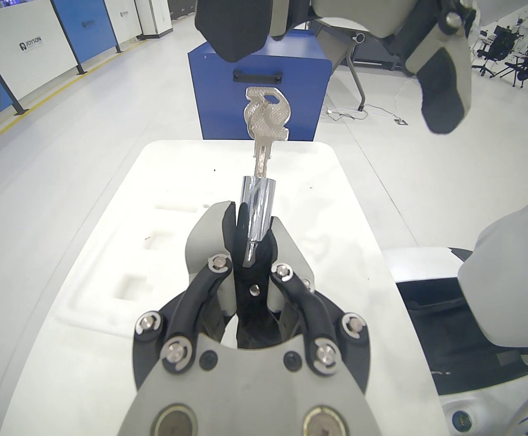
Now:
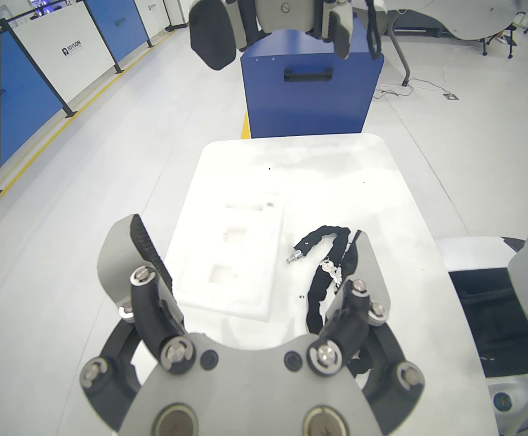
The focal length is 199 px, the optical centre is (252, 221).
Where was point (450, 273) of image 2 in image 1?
[398, 284]
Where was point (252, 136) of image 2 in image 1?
[203, 139]
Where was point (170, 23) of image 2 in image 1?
[143, 32]
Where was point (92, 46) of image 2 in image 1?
[53, 44]
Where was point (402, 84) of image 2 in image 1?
[358, 109]
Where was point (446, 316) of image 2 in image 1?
[394, 332]
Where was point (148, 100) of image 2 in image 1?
[108, 103]
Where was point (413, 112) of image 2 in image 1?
[367, 134]
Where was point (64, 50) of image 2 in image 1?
[21, 45]
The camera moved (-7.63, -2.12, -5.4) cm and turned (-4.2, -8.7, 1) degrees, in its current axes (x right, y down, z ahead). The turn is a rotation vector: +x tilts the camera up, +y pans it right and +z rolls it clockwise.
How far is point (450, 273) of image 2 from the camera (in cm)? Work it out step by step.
In image 1: (398, 284)
Lens distortion: too large to triangulate
Depth by eye ≈ 59.7 cm
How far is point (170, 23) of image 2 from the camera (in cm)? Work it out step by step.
In image 1: (143, 32)
Lens distortion: too large to triangulate
Depth by eye ≈ 457.1 cm
